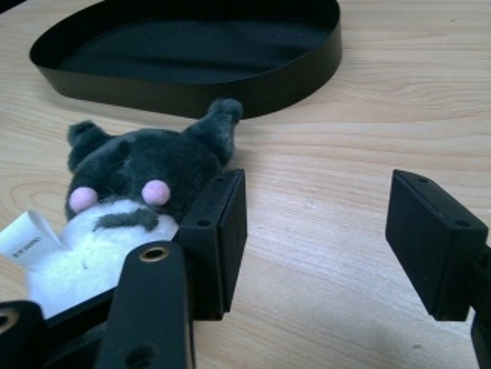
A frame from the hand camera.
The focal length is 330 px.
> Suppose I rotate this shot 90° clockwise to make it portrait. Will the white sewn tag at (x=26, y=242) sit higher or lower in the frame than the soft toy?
higher
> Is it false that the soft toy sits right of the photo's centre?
yes
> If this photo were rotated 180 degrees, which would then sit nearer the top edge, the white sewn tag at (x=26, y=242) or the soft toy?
the white sewn tag
